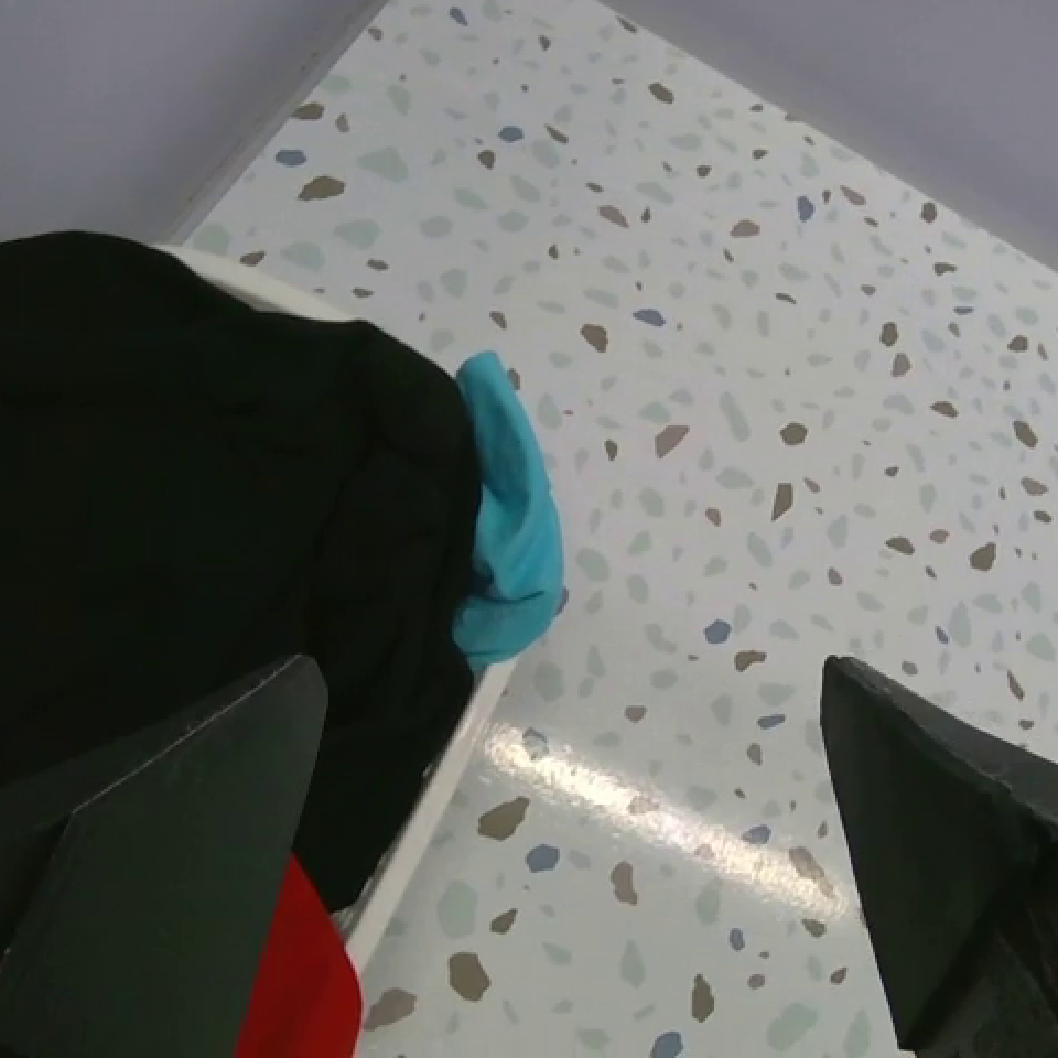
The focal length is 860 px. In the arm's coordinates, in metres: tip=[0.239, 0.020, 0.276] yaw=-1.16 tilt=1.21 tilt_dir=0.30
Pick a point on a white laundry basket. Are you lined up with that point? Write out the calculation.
White laundry basket: at (426, 816)
Spot straight below the gripper: (453, 772)
Offset right in the image ≈ -0.009 m
Offset up in the image ≈ -0.015 m
Image right, in the arm's axes = (cos(yaw), sin(yaw)) = (cos(-1.16), sin(-1.16)) = (0.399, -0.917)
Image up, in the arm's axes = (-sin(yaw), cos(yaw)) = (0.917, 0.399)
Move = offset right × image right + offset up × image up = -0.009 × (0.399, -0.917) + (-0.015) × (0.917, 0.399) = (-0.017, 0.002) m
New position = tip + move = (0.239, 0.020) + (-0.017, 0.002) = (0.222, 0.022) m
Length of the move = √((-0.017)² + 0.002²) = 0.017 m
Lined up (within 0.02 m)? 0.017 < 0.02, so yes
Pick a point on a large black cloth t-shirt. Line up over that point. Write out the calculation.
Large black cloth t-shirt: at (117, 486)
Spot straight below the gripper: (453, 772)
Offset right in the image ≈ -0.122 m
Offset up in the image ≈ 0.090 m
Image right, in the arm's axes = (cos(yaw), sin(yaw)) = (cos(-1.16), sin(-1.16)) = (0.399, -0.917)
Image up, in the arm's axes = (-sin(yaw), cos(yaw)) = (0.917, 0.399)
Move = offset right × image right + offset up × image up = -0.122 × (0.399, -0.917) + 0.090 × (0.917, 0.399) = (0.034, 0.148) m
New position = tip + move = (0.239, 0.020) + (0.034, 0.148) = (0.273, 0.168) m
Length of the move = √(0.034² + 0.148²) = 0.152 m
Lined up before the move (within 0.02 m)? 0.152 ≥ 0.02, so no
